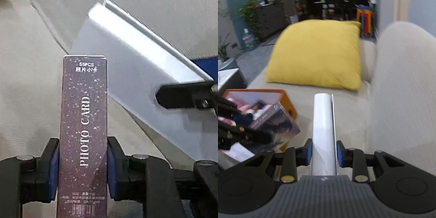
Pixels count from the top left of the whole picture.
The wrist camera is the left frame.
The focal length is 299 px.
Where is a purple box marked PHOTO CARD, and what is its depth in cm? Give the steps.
Pixel: (83, 138)
Edge pixels: (59, 138), (107, 140)
Size in pixels = √((107 - 59)² + (140 - 138)²) = 48 px
Physical size ≈ 2.2 cm
Distance = focal length · physical size / size in pixels = 299 · 2.2 / 48 = 13.7 cm
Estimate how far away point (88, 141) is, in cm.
13.4
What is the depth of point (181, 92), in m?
0.173
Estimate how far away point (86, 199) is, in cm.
12.4
